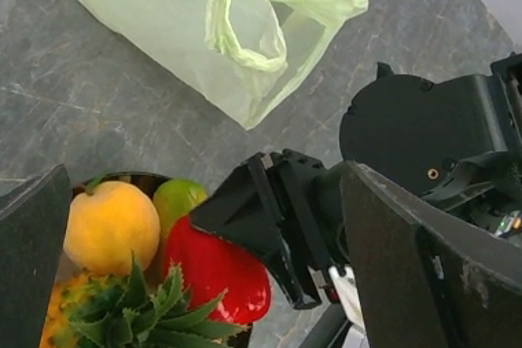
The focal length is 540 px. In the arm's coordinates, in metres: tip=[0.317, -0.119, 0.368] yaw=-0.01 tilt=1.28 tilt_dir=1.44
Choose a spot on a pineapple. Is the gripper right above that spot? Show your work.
Pineapple: pixel (121, 344)
Where the gripper would land: (52, 274)
Offset right in the image ~ 0.030 m
Offset up in the image ~ -0.052 m
Image right, in the arm's axes = (cos(yaw), sin(yaw)) = (cos(-0.01), sin(-0.01)) = (1.000, -0.010)
Image up, in the arm's axes = (-sin(yaw), cos(yaw)) = (0.010, 1.000)
Move = offset right * image right + offset up * image up = 0.030 * (1.000, -0.010) + (-0.052) * (0.010, 1.000) = (0.029, -0.052) m
New position = tip + move = (0.317, -0.119) + (0.029, -0.052) = (0.346, -0.171) m
Distance to move = sqrt(0.029**2 + (-0.052)**2) = 0.060 m
Lined up (within 0.02 m)? 0.060 >= 0.02, so no
